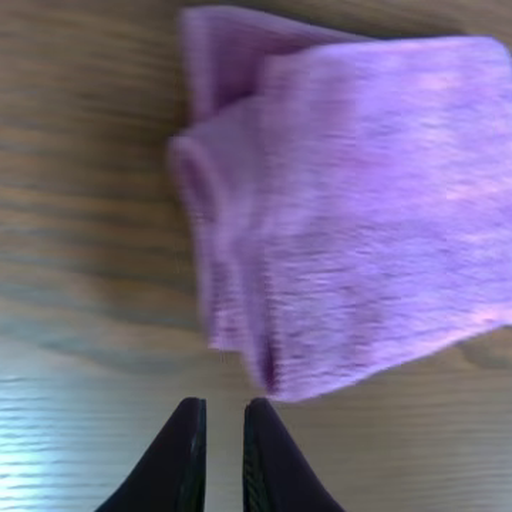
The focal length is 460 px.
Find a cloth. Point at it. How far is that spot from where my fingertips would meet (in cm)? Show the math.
Where the fingertips would meet: pixel (219, 420), depth ≈ 9.5 cm
Cloth: pixel (350, 161), depth ≈ 17.4 cm
Forward = object depth - fingertip depth = 17.4 - 9.5 = 7.9 cm
Right of the fingertips ≈ 4.9 cm
Down from the fingertips ≈ -7.0 cm
Straight-line distance = sqrt(forward^2 + right^2 + down^2) = sqrt(7.9^2 + 4.9^2 + (-7.0)^2) = 11.6 cm
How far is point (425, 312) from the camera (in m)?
0.180
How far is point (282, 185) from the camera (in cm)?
16.7
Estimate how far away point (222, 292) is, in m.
0.171
